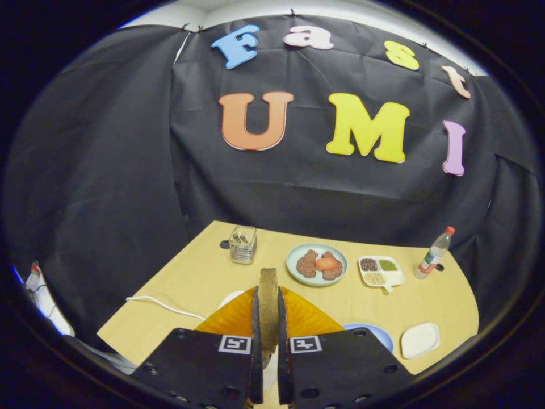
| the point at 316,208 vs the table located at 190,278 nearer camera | The table located at 190,278. |
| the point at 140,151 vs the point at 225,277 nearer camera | The point at 225,277. |
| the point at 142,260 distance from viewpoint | 698 mm. |
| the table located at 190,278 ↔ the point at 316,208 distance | 590 mm. |
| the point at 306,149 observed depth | 711 mm. |
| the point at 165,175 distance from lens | 757 mm. |
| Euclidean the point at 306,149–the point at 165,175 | 657 mm. |
